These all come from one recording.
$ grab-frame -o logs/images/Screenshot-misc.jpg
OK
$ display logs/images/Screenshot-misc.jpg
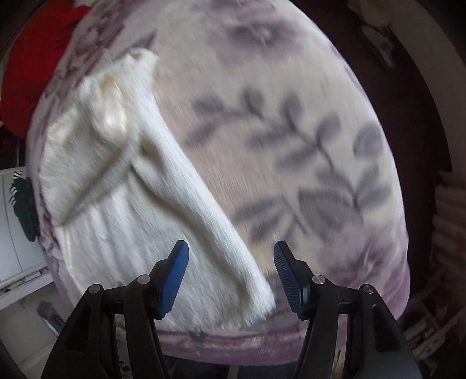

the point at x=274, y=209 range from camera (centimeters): 20
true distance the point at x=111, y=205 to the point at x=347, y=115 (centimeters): 40
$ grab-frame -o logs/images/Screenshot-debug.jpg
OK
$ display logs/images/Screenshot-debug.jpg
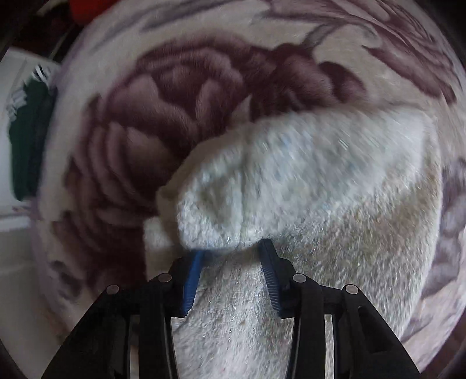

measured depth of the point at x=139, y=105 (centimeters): 14
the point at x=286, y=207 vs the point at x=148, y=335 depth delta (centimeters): 6
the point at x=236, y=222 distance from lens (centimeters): 10
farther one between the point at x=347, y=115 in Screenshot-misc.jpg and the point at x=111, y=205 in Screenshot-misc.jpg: point at x=111, y=205 in Screenshot-misc.jpg
